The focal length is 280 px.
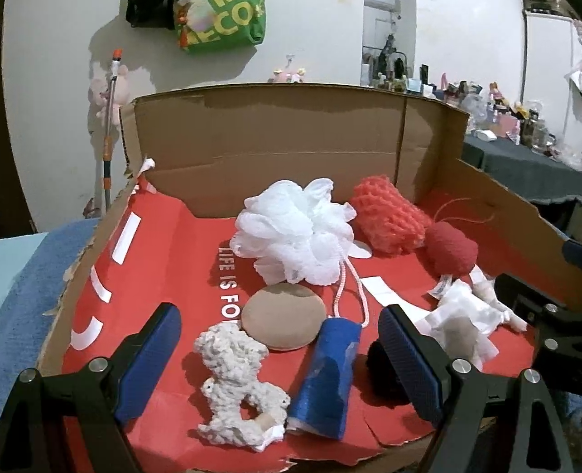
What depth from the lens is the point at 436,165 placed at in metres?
0.313

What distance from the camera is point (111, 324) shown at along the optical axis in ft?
0.432

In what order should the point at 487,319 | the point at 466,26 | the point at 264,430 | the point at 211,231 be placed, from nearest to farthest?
1. the point at 264,430
2. the point at 487,319
3. the point at 211,231
4. the point at 466,26

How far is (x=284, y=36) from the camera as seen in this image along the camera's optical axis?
0.914 metres

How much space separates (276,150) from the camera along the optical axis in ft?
0.873

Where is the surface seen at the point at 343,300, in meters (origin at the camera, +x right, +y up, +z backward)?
(0.037, -0.046, -0.195)

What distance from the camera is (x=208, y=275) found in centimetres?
21.5

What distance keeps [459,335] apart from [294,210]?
0.449ft

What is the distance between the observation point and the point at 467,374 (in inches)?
2.49

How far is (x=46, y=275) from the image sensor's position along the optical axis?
194 mm

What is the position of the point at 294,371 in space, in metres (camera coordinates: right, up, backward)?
(0.003, -0.078, -0.148)

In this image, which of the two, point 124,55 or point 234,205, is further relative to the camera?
point 124,55

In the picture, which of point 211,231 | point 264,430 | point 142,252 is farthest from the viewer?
point 211,231

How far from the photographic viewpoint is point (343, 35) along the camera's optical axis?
951mm

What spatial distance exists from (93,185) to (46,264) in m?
1.098

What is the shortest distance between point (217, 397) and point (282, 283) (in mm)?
97

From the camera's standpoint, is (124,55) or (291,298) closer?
(291,298)

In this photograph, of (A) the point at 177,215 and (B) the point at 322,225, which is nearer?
(B) the point at 322,225

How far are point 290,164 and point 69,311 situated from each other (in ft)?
0.769

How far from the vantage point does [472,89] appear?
40.54 inches

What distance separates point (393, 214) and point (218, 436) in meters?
0.213

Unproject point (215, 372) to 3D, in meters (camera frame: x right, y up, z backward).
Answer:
(-0.034, -0.063, -0.116)

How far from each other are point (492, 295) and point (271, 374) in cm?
18.1
